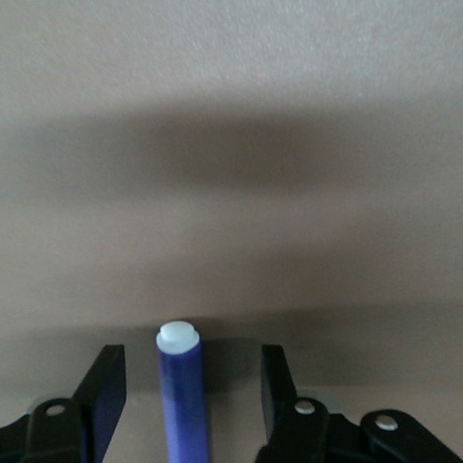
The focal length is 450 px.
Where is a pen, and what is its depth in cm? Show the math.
Pixel: (182, 403)
Endpoints: (162, 399), (204, 395)
Apparent size = √((204 − 162)² + (399 − 395)²) = 42 px
Real size ≈ 1.5 cm
Distance = focal length × real size / apparent size = 450 × 1.5 / 42 = 16.1 cm
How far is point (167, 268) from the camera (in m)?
0.155
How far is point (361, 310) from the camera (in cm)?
15.2
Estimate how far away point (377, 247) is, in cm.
14.5
